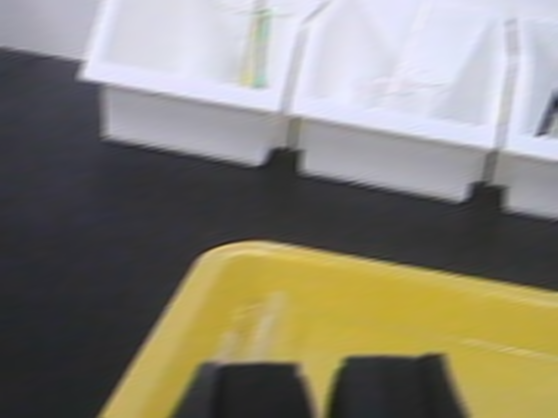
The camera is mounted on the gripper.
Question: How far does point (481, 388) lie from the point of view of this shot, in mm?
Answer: The range from the camera to point (481, 388) is 478 mm.

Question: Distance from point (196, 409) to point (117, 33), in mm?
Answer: Taking depth into account, point (117, 33) and point (196, 409) are 652 mm apart.

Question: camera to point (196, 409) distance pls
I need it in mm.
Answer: The camera is separated from point (196, 409) by 105 mm.

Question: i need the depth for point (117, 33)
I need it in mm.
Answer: Point (117, 33) lies at roughly 728 mm from the camera.

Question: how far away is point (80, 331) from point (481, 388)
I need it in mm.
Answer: The distance separating point (481, 388) and point (80, 331) is roughly 204 mm.

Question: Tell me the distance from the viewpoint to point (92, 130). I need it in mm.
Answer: Measured from the camera, point (92, 130) is 762 mm away.

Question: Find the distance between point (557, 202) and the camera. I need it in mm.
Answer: Seen from the camera, point (557, 202) lies at a depth of 693 mm.

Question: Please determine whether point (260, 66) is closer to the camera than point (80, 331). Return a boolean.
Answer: False

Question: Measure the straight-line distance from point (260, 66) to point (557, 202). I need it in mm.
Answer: Point (557, 202) lies at a distance from point (260, 66) of about 265 mm.

